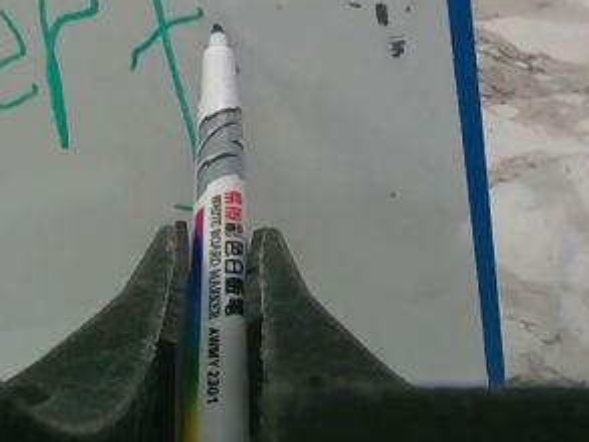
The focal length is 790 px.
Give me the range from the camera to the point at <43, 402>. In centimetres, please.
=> 7.3 cm
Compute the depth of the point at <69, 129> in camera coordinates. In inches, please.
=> 8.6 in
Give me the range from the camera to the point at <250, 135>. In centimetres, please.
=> 21.5 cm
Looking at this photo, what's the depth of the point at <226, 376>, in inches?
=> 4.3 in
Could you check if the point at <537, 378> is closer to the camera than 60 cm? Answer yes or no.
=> yes
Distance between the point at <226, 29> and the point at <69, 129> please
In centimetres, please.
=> 5.7 cm
